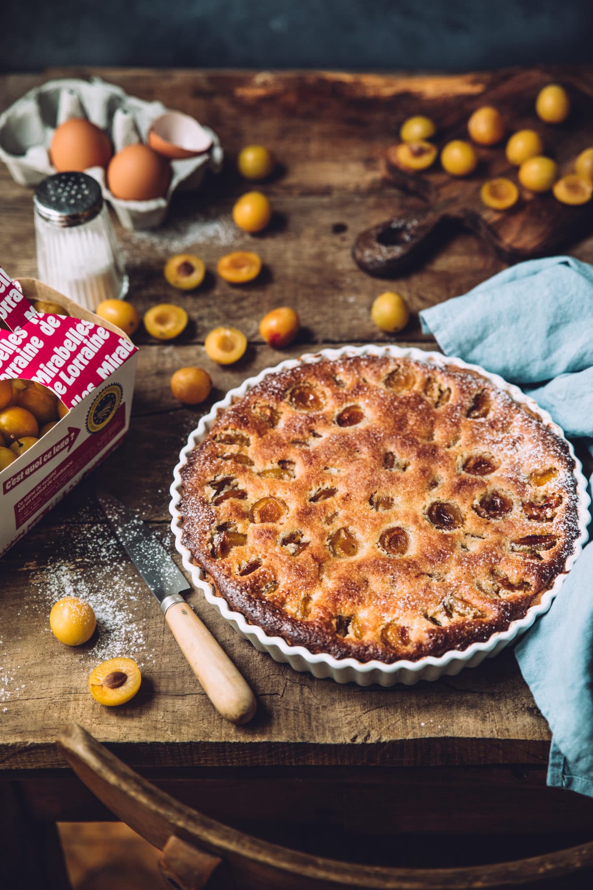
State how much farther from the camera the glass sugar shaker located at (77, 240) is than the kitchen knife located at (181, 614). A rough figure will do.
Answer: ~15 centimetres.
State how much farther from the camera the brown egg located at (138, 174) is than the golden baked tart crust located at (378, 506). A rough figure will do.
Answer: ~18 centimetres.
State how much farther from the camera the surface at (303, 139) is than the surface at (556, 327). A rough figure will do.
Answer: ~21 centimetres.
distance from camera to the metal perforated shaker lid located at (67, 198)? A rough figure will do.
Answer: ~85 centimetres.
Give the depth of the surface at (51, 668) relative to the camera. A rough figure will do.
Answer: ~73 centimetres.
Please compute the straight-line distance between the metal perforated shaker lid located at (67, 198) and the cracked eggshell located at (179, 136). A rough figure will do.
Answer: ~18 centimetres.
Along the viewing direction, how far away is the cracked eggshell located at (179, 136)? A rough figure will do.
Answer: ~100 centimetres.
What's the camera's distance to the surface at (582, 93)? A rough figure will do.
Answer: ~105 centimetres.
